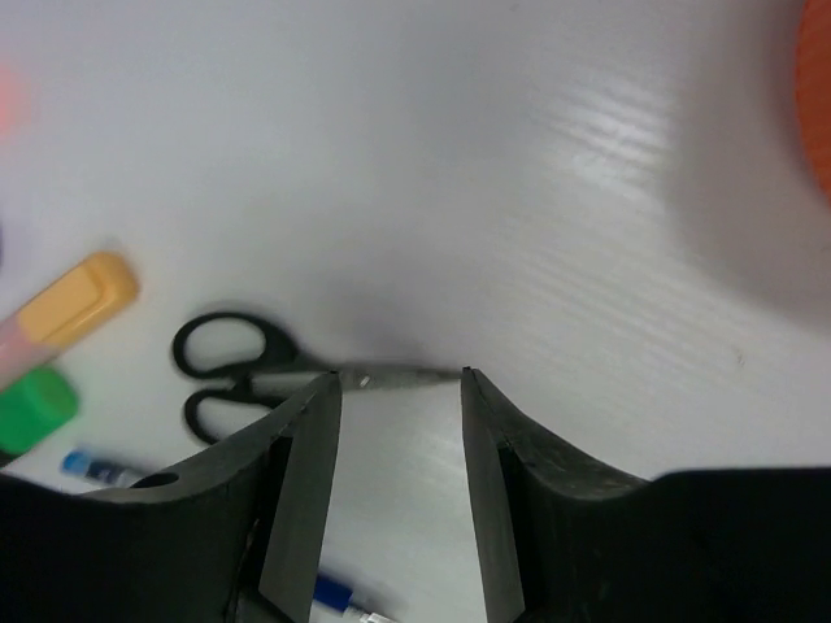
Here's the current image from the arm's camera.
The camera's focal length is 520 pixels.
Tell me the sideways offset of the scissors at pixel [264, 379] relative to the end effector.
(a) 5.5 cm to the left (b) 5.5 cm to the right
a

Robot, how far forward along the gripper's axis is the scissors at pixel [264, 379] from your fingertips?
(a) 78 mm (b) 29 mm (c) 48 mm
b

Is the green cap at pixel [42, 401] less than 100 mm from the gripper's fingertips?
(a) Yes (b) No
b

